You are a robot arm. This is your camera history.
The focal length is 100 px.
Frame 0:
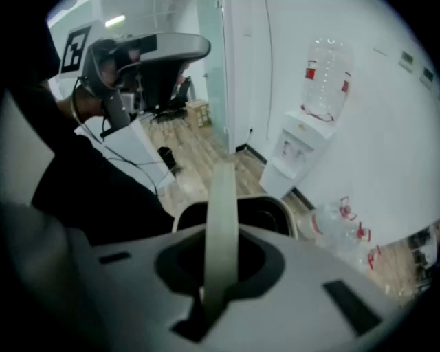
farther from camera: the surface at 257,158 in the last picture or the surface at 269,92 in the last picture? The surface at 257,158 in the last picture.
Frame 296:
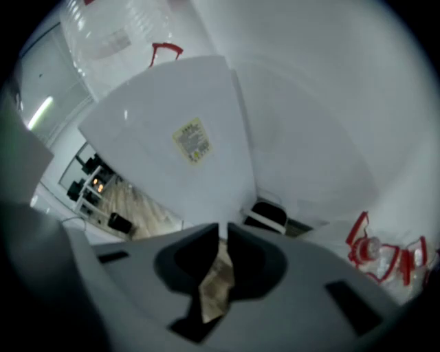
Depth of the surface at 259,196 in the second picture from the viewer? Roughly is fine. 0.5 metres.
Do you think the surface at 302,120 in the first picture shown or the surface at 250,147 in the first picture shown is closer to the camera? The surface at 302,120 in the first picture shown.
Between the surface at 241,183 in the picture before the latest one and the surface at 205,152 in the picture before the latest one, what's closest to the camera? The surface at 241,183 in the picture before the latest one.
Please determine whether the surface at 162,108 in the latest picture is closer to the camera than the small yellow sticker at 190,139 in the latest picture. Yep.
